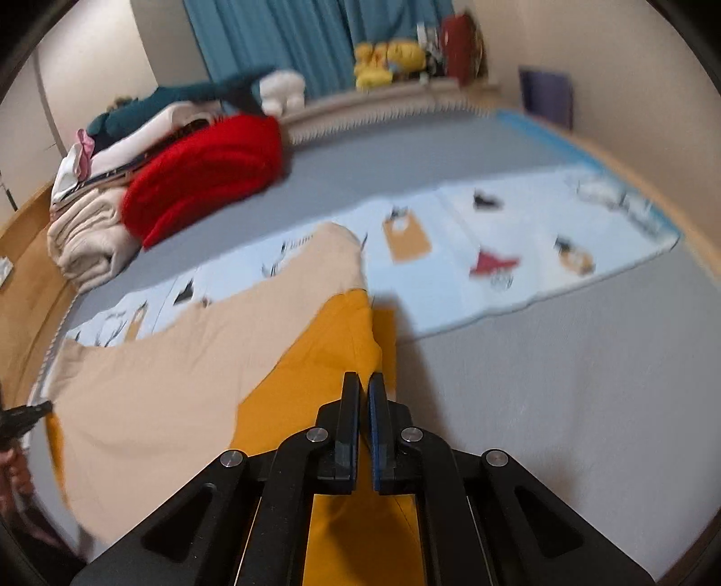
Operator: Distance of the spot at pixel column 442, row 424 from the lens, in centimeters?
Robot: 23.5 cm
Operator: does the spot at pixel column 561, row 266 exceed 60 cm in distance from the camera
Write 1 for yes and 0 for no.
Robot: 0
Operator: Need to know the nearer one: the spot at pixel column 307, row 461 or the spot at pixel column 269, row 532.
Robot: the spot at pixel column 269, row 532
